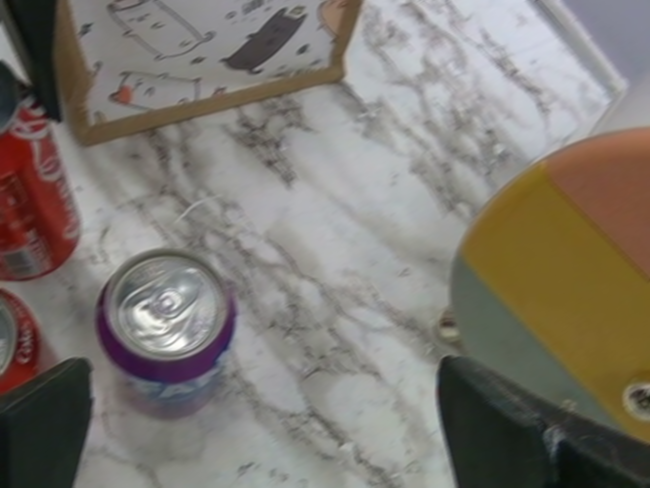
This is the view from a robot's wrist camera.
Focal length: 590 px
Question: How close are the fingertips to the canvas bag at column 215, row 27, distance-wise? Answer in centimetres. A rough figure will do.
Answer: 29

